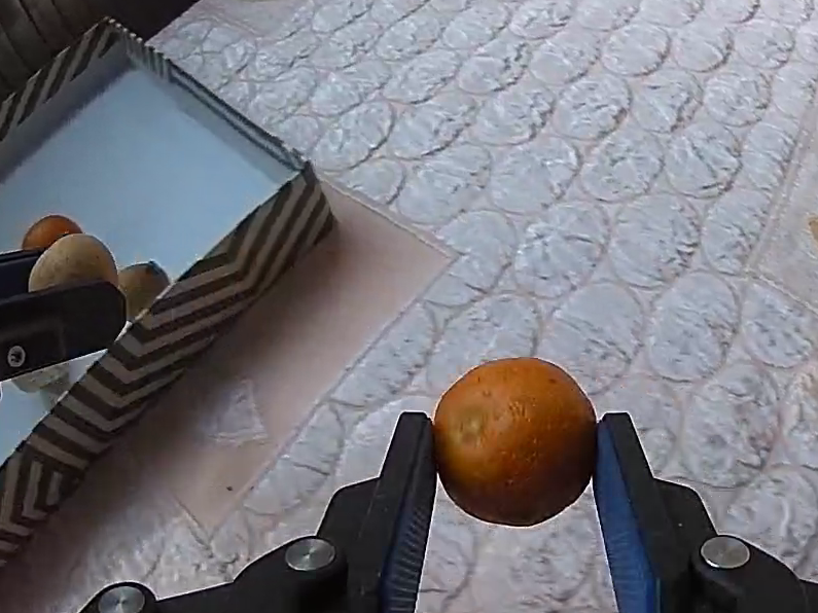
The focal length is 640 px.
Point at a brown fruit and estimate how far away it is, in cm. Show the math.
Pixel: (510, 426)
Edge pixels: (513, 359), (513, 525)
Size in the image = 525 - 359 = 166 px
True size: about 3.2 cm
Distance = focal length * true size / size in the image = 640 * 3.2 / 166 = 12.3 cm
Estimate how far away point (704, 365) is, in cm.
20.1
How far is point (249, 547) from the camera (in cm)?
17.9
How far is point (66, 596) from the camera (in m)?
0.168
